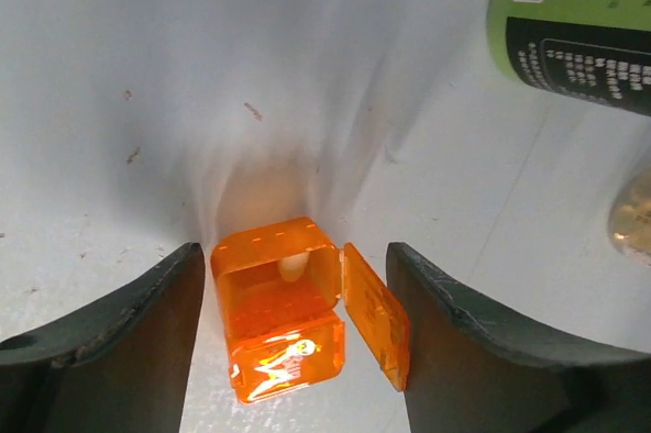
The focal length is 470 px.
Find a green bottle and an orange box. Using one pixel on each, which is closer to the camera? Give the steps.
Green bottle: pixel (624, 18), depth ~ 11.7 cm
Orange box: pixel (284, 273), depth ~ 15.2 cm
Depths: 11.7 < 15.2
Closer: green bottle
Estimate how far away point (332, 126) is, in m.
0.155
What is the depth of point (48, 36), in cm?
11.6
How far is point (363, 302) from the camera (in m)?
0.139
